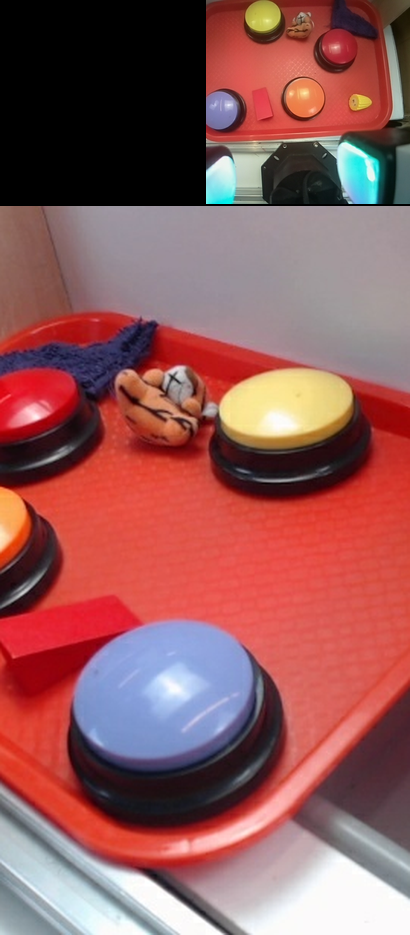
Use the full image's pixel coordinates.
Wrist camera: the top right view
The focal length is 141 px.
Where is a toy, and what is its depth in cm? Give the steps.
Pixel: (359, 102)
Edges: (348, 102), (371, 102)
Size in pixels = 371 - 348 = 23 px
Actual size ≈ 4.5 cm
Depth = focal length · actual size / size in pixels = 141 · 4.5 / 23 = 27.6 cm
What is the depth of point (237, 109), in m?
0.266
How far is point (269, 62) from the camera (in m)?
0.296
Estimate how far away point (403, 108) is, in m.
0.303
